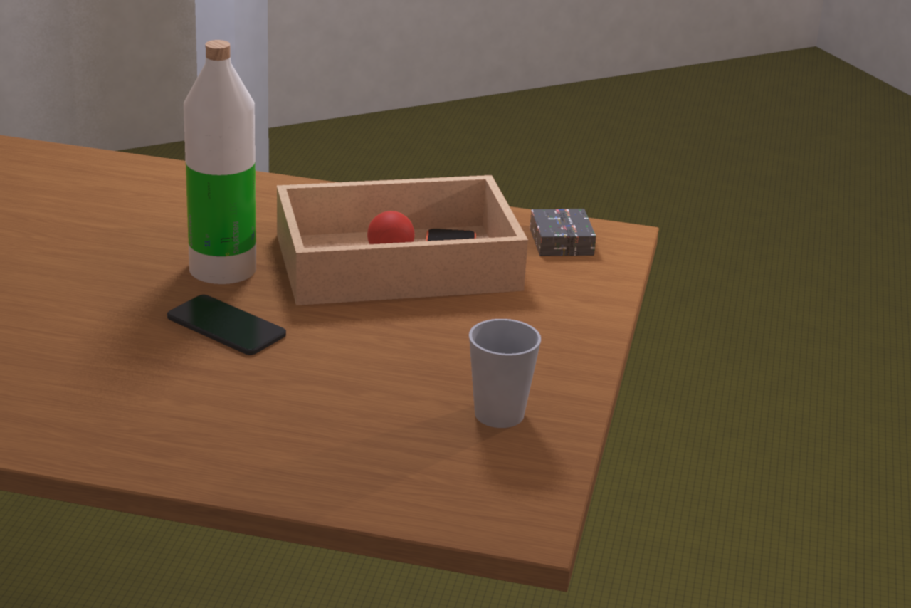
The photo places the cup at column 502, row 369 at a depth of 1.8 m.
Between the spot at pixel column 516, row 203 and the bottle at column 220, row 171, the one more in the foreground is the bottle at column 220, row 171.
Comparing the spot at pixel column 719, row 386 and the box at column 562, row 232, the more distant object is the spot at pixel column 719, row 386.
The phone at column 226, row 324 lies at roughly 2.0 m from the camera.
